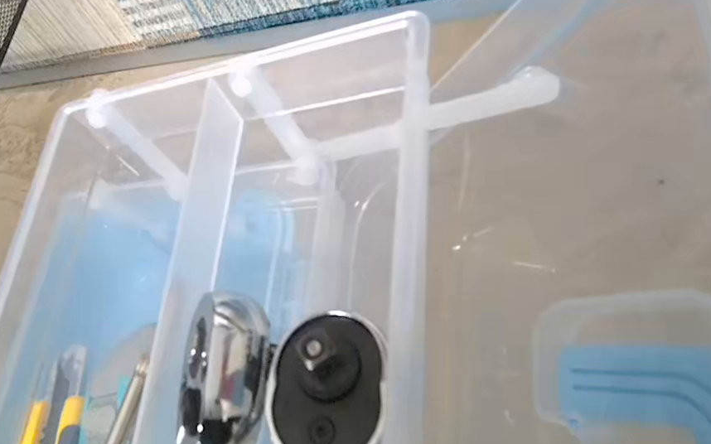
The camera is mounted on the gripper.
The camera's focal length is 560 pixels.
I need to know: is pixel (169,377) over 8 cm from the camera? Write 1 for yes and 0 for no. 1
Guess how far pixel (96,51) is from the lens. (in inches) 20.4
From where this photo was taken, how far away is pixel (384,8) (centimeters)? 41.7
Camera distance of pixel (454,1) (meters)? 0.388
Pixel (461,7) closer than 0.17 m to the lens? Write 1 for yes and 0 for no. 0
